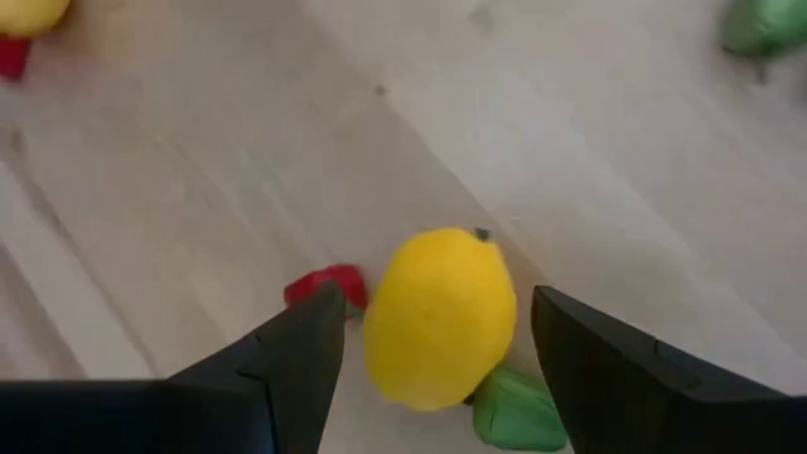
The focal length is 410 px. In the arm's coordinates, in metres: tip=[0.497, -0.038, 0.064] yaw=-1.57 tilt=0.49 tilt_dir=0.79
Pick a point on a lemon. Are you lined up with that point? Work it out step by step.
Lemon: pixel (439, 314)
Going straight down, the gripper lands at: (462, 287)
Gap right in the image ≈ -0.006 m
Gap up in the image ≈ -0.009 m
Image right, in the arm's axes = (cos(yaw), sin(yaw)) = (cos(-1.57), sin(-1.57)) = (0.001, -1.000)
Image up, in the arm's axes = (-sin(yaw), cos(yaw)) = (1.000, 0.001)
Move = gap right × image right + gap up × image up = -0.006 × (0.001, -1.000) + (-0.009) × (1.000, 0.001) = (-0.009, 0.006) m
New position = tip + move = (0.497, -0.038) + (-0.009, 0.006) = (0.488, -0.032) m
Length of the move = √((-0.009)² + 0.006²) = 0.011 m
Lined up (within 0.02 m)? 0.011 < 0.02, so yes
